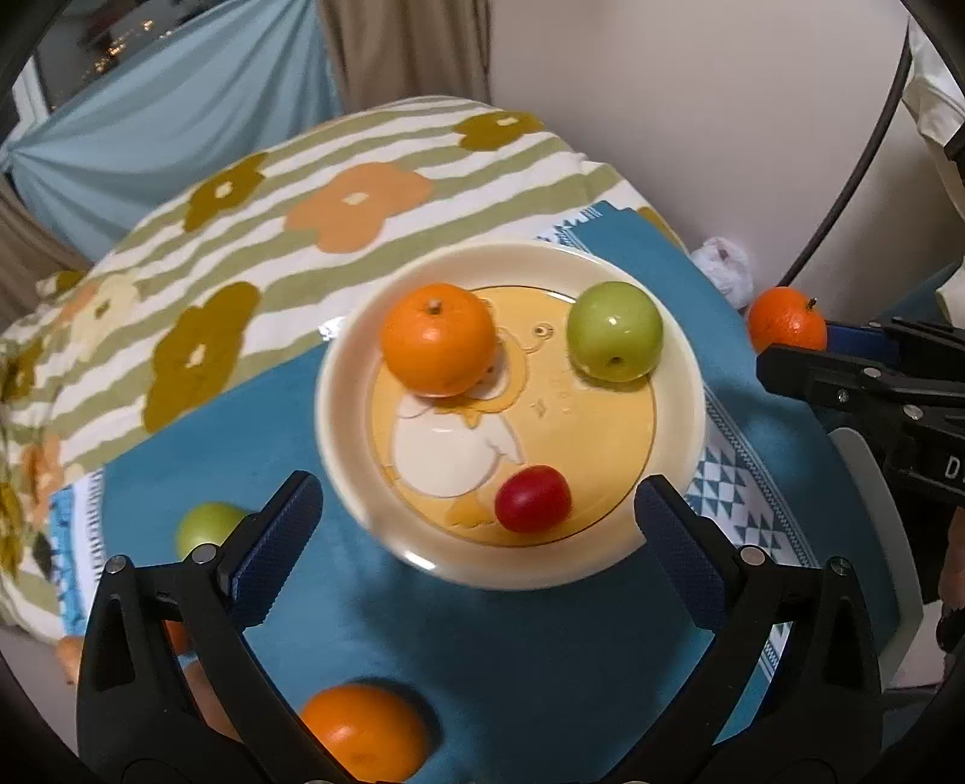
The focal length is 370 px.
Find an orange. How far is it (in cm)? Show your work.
Pixel: (440, 330)
Edge pixels: (398, 379), (480, 300)
Size in pixels = √((480 - 398)² + (379 - 300)²) = 114 px
True size ≈ 5.7 cm
Depth = focal length × true size / size in pixels = 370 × 5.7 / 114 = 18.5 cm
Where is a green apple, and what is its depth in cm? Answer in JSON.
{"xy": [614, 325], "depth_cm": 17.2}
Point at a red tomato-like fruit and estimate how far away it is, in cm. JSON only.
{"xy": [534, 502], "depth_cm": 14.6}
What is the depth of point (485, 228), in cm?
56.3
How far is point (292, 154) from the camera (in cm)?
74.9
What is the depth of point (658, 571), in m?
0.15
